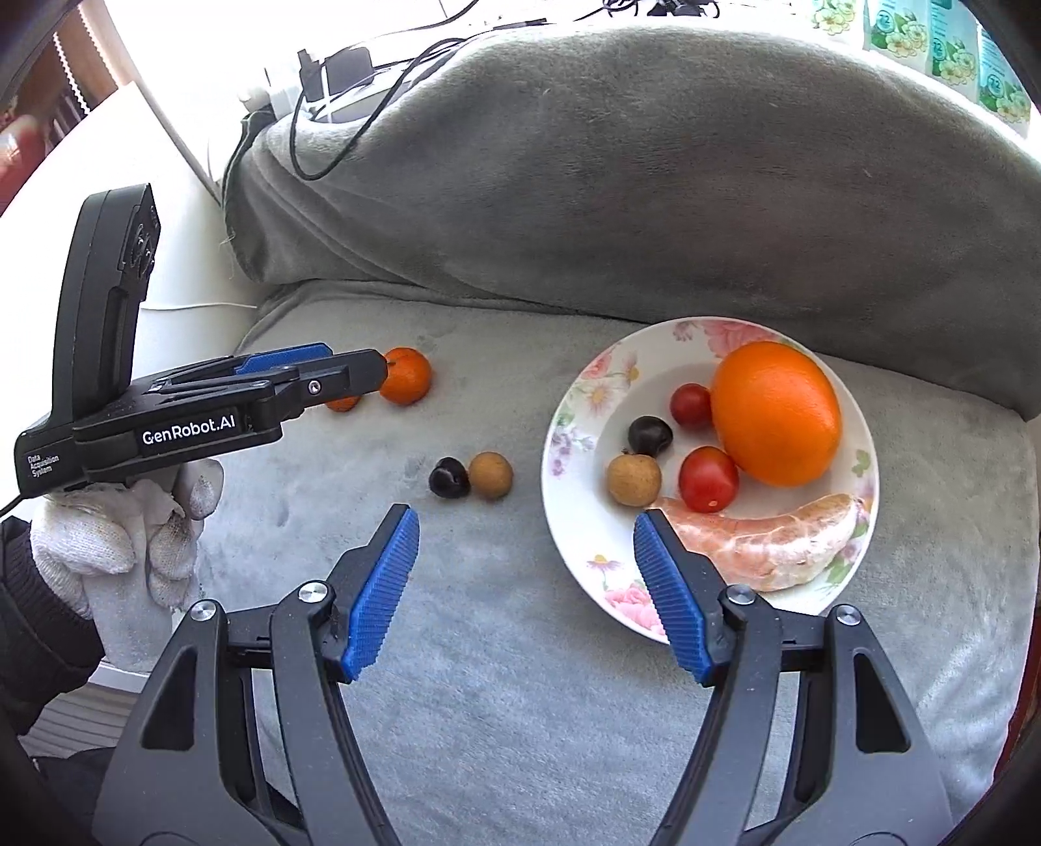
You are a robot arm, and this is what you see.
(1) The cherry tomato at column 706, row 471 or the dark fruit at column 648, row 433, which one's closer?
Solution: the cherry tomato
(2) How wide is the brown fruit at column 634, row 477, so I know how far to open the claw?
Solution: 1.1 inches
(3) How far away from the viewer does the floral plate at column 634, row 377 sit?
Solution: 8.9 inches
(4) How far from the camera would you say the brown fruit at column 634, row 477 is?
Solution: 7.4 inches
